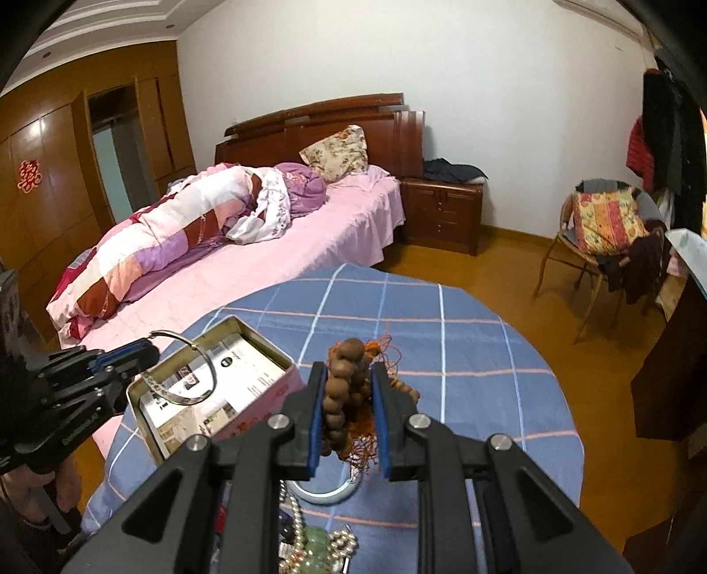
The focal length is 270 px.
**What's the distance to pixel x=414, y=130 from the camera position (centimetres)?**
That's 144.1 cm.

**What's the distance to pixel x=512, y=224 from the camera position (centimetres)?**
That's 170.1 cm.

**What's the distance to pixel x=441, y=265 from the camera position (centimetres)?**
That's 154.7 cm.

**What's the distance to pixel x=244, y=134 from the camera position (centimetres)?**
That's 203.0 cm.

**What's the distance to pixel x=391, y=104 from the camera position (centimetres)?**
That's 145.9 cm.

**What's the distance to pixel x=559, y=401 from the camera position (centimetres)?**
That's 22.2 cm.

